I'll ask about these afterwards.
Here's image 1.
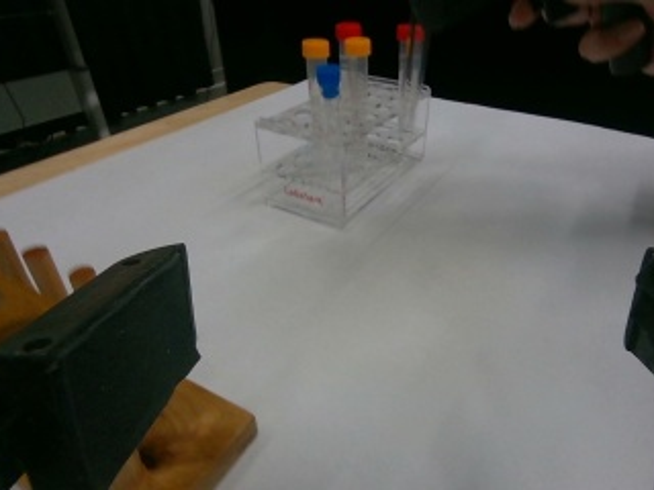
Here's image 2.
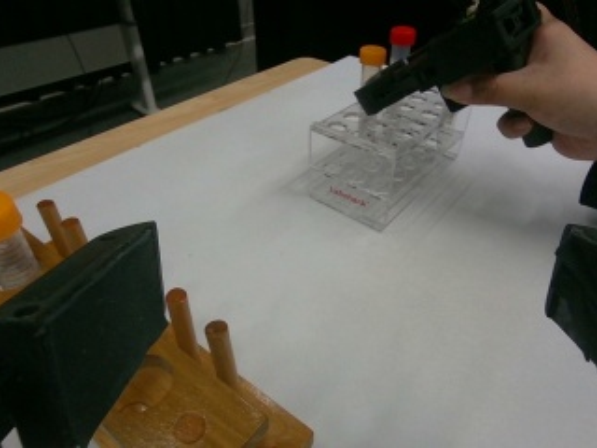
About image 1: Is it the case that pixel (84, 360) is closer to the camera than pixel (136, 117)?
Yes.
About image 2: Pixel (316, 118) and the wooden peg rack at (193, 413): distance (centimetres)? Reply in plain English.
I'd say 41.2 centimeters.
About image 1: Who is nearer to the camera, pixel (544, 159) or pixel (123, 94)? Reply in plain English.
Pixel (544, 159) is nearer.
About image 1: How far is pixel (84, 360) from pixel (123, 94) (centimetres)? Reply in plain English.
approx 250.0 centimeters
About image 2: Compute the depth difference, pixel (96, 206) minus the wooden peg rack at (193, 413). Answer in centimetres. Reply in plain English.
That's about 22.6 centimeters.
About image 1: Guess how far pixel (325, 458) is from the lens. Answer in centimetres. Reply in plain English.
Close to 19.6 centimeters.
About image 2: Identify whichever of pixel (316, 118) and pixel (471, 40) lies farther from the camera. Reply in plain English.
I think pixel (316, 118).
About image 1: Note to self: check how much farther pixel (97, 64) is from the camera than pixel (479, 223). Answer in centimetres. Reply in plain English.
Something like 175.4 centimeters.
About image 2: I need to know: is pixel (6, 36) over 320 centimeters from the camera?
No.
